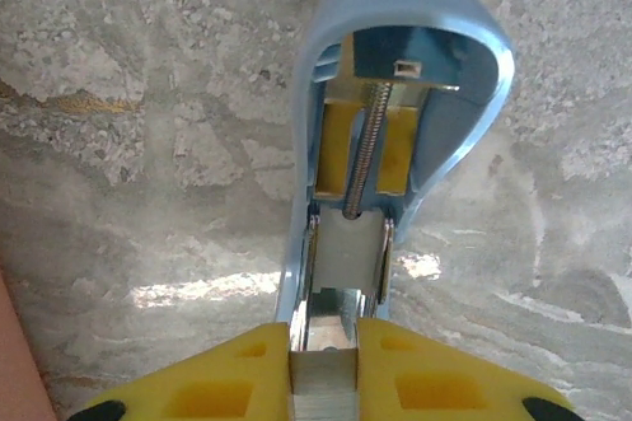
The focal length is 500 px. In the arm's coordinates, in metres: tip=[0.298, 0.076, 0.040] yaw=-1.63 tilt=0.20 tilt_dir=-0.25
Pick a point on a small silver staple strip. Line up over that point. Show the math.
Small silver staple strip: pixel (326, 393)
Where the gripper would land: (323, 346)
Error right in the picture ≈ -0.001 m
Error up in the picture ≈ -0.002 m
Picture right, in the arm's axes = (cos(yaw), sin(yaw)) = (cos(-1.63), sin(-1.63)) = (-0.059, -0.998)
Picture up, in the arm's axes = (-sin(yaw), cos(yaw)) = (0.998, -0.059)
Move = error right · picture right + error up · picture up = -0.001 · (-0.059, -0.998) + (-0.002) · (0.998, -0.059) = (-0.002, 0.001) m
New position = tip + move = (0.298, 0.076) + (-0.002, 0.001) = (0.296, 0.077) m
Distance to move = √((-0.002)² + 0.001²) = 0.002 m
Lined up already (within 0.02 m)? 0.002 < 0.02, so yes
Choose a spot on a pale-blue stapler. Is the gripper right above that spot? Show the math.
Pale-blue stapler: pixel (399, 96)
Where the gripper would land: (323, 346)
Error right in the picture ≈ 0.014 m
Error up in the picture ≈ 0.046 m
Picture right, in the arm's axes = (cos(yaw), sin(yaw)) = (cos(-1.63), sin(-1.63)) = (-0.059, -0.998)
Picture up, in the arm's axes = (-sin(yaw), cos(yaw)) = (0.998, -0.059)
Move = error right · picture right + error up · picture up = 0.014 · (-0.059, -0.998) + 0.046 · (0.998, -0.059) = (0.045, -0.017) m
New position = tip + move = (0.298, 0.076) + (0.045, -0.017) = (0.343, 0.059) m
Distance to move = √(0.045² + (-0.017)²) = 0.048 m
Lined up (within 0.02 m)? 0.048 ≥ 0.02, so no
